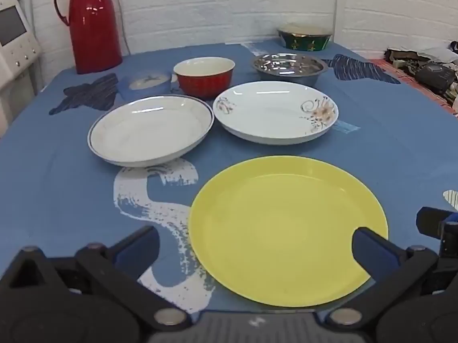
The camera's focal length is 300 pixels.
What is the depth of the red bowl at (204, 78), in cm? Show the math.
Real size ≈ 9.1 cm
Edges: (177, 78), (231, 78)
Size in pixels = 231 − 177 = 54 px
Depth = focal length × real size ÷ size in pixels = 300 × 9.1 ÷ 54 = 50.6 cm
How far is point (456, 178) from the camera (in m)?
0.345
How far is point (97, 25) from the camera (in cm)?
64.0
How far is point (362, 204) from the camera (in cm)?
29.6
